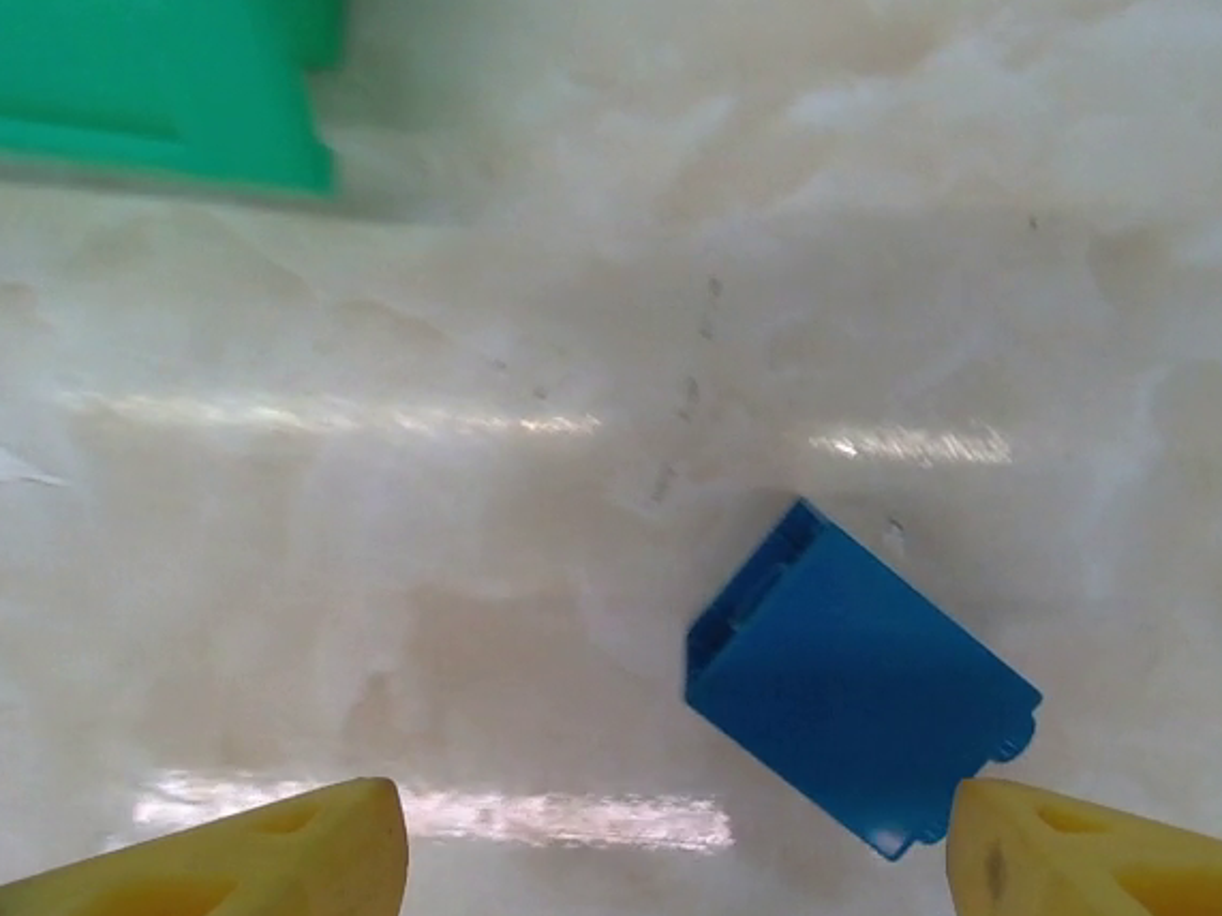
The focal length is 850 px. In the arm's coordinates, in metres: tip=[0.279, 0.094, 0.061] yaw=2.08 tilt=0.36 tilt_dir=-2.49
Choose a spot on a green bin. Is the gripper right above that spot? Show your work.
Green bin: pixel (161, 78)
Spot straight below the gripper: (690, 678)
Gap right in the image ≈ -0.061 m
Gap up in the image ≈ 0.084 m
Image right, in the arm's axes = (cos(yaw), sin(yaw)) = (cos(2.08), sin(2.08)) = (-0.487, 0.873)
Image up, in the arm's axes = (-sin(yaw), cos(yaw)) = (-0.873, -0.487)
Move = gap right × image right + gap up × image up = -0.061 × (-0.487, 0.873) + 0.084 × (-0.873, -0.487) = (-0.044, -0.094) m
Goal = tip + move = (0.279, 0.094) + (-0.044, -0.094) = (0.235, 0.000) m
Length of the move = √((-0.044)² + (-0.094)²) = 0.104 m
Lined up (within 0.02 m)? 0.104 ≥ 0.02, so no
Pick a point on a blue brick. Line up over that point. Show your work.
Blue brick: pixel (854, 675)
Spot straight below the gripper: (690, 678)
Gap right in the image ≈ 0.023 m
Gap up in the image ≈ 0.010 m
Image right, in the arm's axes = (cos(yaw), sin(yaw)) = (cos(2.08), sin(2.08)) = (-0.487, 0.873)
Image up, in the arm's axes = (-sin(yaw), cos(yaw)) = (-0.873, -0.487)
Move = gap right × image right + gap up × image up = 0.023 × (-0.487, 0.873) + 0.010 × (-0.873, -0.487) = (-0.020, 0.015) m
Goal = tip + move = (0.279, 0.094) + (-0.020, 0.015) = (0.259, 0.109) m
Length of the move = √((-0.020)² + 0.015²) = 0.025 m
Lined up before moving (within 0.02 m)? 0.025 ≥ 0.02, so no
